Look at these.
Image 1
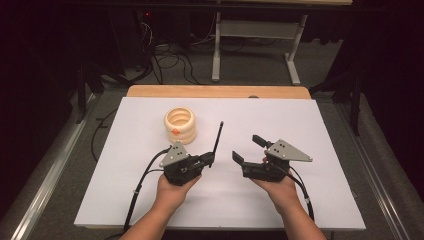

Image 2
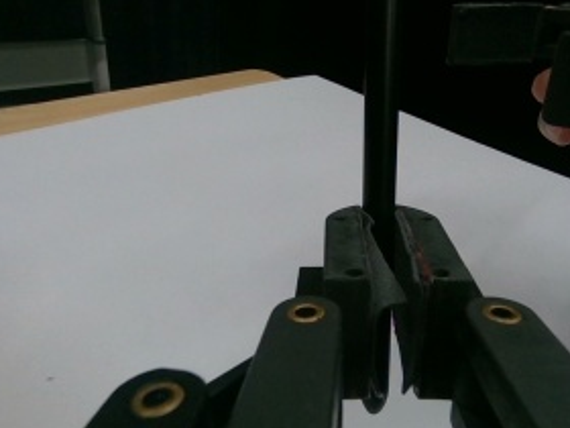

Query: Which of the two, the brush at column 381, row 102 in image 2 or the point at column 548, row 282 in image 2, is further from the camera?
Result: The point at column 548, row 282 in image 2
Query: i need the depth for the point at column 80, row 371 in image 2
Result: Roughly 20.2 cm
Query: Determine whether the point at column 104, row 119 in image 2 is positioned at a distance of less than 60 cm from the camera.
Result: Yes
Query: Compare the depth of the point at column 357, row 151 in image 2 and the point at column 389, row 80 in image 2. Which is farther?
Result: The point at column 357, row 151 in image 2
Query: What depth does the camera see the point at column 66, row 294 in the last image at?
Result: Roughly 23.9 cm
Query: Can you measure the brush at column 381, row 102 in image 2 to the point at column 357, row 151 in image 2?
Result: Roughly 34.9 cm
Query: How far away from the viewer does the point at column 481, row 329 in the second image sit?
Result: Roughly 6.3 cm
